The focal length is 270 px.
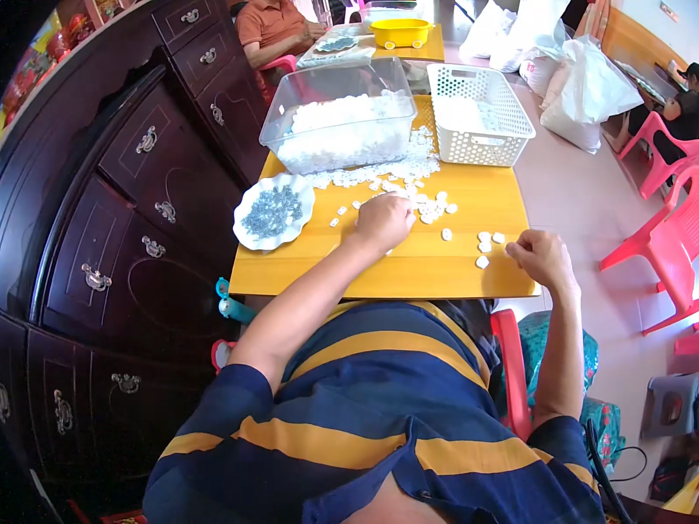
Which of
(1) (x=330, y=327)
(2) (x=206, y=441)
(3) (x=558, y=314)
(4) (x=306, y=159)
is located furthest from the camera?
(4) (x=306, y=159)

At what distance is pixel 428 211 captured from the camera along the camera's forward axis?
0.489m

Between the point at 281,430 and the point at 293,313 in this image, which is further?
the point at 293,313

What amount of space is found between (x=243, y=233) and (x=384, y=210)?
0.995ft

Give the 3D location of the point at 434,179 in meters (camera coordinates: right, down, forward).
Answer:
(0.171, -0.169, 0.515)

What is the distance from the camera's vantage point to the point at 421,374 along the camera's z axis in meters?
0.291

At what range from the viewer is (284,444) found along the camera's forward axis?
181 millimetres

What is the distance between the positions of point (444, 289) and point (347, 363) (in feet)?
0.688

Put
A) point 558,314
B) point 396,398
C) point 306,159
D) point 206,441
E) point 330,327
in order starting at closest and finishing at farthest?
point 206,441 < point 396,398 < point 558,314 < point 330,327 < point 306,159

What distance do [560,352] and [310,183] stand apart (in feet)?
1.847

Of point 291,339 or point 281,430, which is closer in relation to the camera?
point 281,430

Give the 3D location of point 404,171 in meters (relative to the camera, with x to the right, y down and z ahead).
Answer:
(0.113, -0.190, 0.536)

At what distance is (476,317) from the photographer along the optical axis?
0.465m

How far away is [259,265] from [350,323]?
0.718 ft

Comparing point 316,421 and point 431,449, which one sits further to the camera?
point 316,421

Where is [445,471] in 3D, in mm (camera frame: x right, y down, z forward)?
(72, 174, 162)

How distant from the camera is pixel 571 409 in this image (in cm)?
24.2

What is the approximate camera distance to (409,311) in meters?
0.439

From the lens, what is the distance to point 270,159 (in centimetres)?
63.5

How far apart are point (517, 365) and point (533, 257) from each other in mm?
180

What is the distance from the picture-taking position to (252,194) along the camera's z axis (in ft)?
1.885

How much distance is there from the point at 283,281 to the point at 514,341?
1.379ft

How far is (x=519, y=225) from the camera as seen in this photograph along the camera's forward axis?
444mm
